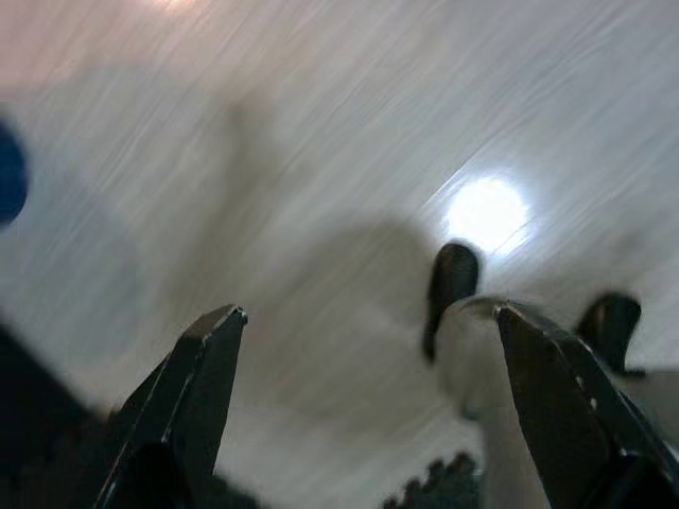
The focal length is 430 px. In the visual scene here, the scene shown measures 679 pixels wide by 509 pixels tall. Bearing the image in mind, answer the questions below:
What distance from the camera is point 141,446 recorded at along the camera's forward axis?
0.064 m

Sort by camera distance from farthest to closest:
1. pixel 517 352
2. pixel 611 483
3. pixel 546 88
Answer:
1. pixel 546 88
2. pixel 517 352
3. pixel 611 483

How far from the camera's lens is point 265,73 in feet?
2.096

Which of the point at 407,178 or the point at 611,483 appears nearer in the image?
the point at 611,483

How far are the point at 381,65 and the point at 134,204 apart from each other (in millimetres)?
433

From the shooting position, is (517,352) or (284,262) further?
(284,262)

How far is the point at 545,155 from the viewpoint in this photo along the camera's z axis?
1.992ft

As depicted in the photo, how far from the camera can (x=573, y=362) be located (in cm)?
8.2

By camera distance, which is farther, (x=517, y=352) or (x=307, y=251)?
(x=307, y=251)

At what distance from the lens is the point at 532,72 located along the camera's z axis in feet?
1.951

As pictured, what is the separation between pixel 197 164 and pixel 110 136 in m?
0.146

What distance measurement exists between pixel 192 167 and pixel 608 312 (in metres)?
0.665

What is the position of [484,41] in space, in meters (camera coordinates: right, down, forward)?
(0.198, -0.292, 0.598)

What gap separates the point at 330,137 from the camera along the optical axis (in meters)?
0.635

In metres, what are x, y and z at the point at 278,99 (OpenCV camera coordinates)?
(-0.094, -0.226, 0.639)

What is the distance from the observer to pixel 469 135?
615mm

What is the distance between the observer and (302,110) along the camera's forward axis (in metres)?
0.635

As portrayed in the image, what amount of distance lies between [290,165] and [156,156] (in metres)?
0.209

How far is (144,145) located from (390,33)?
0.404 meters

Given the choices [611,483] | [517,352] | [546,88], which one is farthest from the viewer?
[546,88]

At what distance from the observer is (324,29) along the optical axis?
0.622m

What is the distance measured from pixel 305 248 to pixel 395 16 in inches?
14.06

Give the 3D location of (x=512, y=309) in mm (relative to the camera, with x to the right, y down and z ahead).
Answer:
(42, 14, 106)
